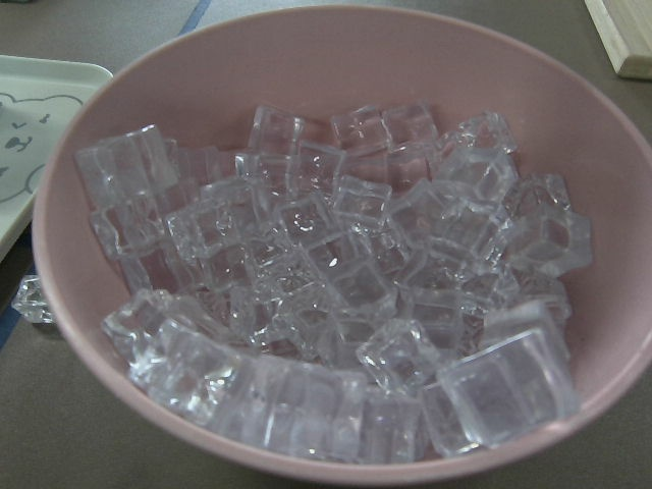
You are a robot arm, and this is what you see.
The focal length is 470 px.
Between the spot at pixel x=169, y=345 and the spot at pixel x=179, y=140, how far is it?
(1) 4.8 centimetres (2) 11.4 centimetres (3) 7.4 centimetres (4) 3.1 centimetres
(2)
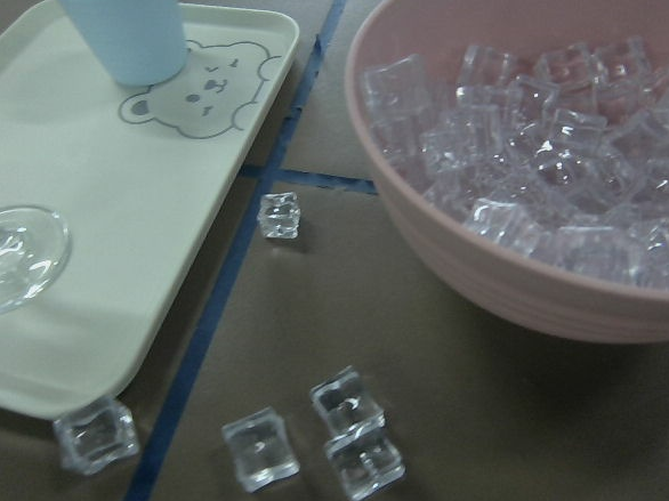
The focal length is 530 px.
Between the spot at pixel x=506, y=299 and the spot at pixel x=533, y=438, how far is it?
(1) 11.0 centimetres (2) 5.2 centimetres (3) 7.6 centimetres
(3)
